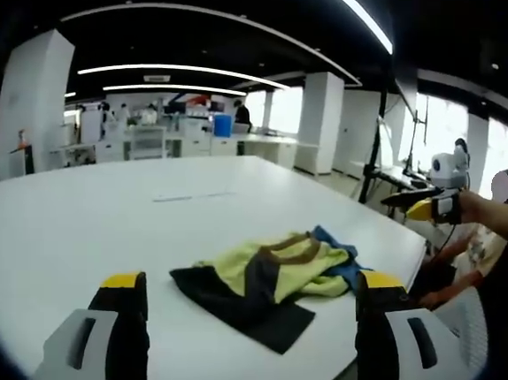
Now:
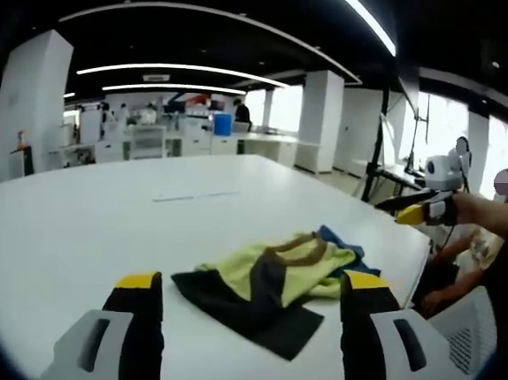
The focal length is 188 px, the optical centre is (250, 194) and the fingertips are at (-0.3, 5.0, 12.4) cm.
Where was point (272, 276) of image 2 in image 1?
[265, 273]
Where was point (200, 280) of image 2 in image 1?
[197, 276]
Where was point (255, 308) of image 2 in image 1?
[248, 303]
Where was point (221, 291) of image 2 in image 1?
[217, 287]
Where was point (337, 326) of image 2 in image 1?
[330, 323]
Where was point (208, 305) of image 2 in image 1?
[204, 300]
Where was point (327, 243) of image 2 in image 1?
[321, 243]
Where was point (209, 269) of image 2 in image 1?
[205, 266]
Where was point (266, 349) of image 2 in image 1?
[260, 343]
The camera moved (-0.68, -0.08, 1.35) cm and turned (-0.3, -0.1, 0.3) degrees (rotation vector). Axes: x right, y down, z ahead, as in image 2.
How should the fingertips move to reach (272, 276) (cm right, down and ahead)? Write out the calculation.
In image 1: (265, 273)
Lens distortion: small
With the camera's turn undone = (265, 273) rotated by (0.3, 0.1, -0.3) degrees = (266, 272)
Shift in x = 266 - 272 = -6 px, too small to triangulate
Estimated depth ≈ 26.1 cm
Right of the camera ≈ 3.2 cm
Down from the camera ≈ 12.3 cm
Offset = (right, down, depth) - fingertips = (3.2, 12.3, 26.1) - (-0.3, 5.0, 12.4) = (3.5, 7.3, 13.7) cm
Between the fingers? no
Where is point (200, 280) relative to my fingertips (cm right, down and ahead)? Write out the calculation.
In image 1: (197, 276)
Lens distortion: too large to triangulate
Estimated depth ≈ 23.4 cm
Right of the camera ≈ -6.9 cm
Down from the camera ≈ 12.0 cm
Offset = (right, down, depth) - fingertips = (-6.9, 12.0, 23.4) - (-0.3, 5.0, 12.4) = (-6.6, 7.0, 11.0) cm
Between the fingers? no
